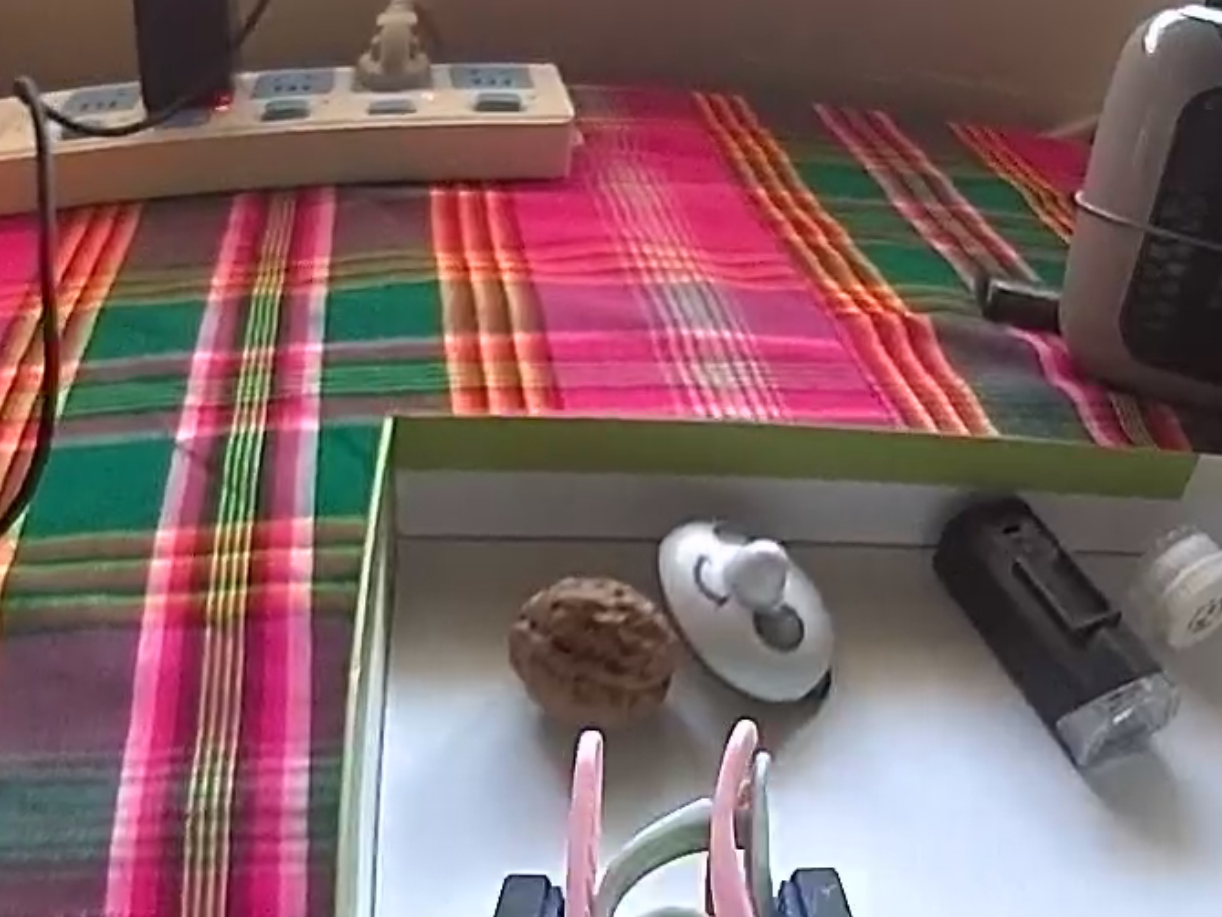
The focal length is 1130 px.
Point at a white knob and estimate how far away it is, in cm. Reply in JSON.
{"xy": [749, 612], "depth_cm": 22.5}
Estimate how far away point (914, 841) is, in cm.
21.6
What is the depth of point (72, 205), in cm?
36.9
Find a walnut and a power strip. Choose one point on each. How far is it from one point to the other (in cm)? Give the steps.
Walnut: at (594, 649), depth ≈ 21.1 cm
Power strip: at (256, 137), depth ≈ 37.3 cm
Offset across the image ≈ 23.1 cm
Depth offset = 37.3 - 21.1 = 16.2 cm
Total distance = √(offset across the image² + depth offset²) = √(23.1² + 16.2²) = 28.2 cm
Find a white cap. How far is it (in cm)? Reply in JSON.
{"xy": [1188, 594], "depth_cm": 25.0}
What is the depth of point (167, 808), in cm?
19.9
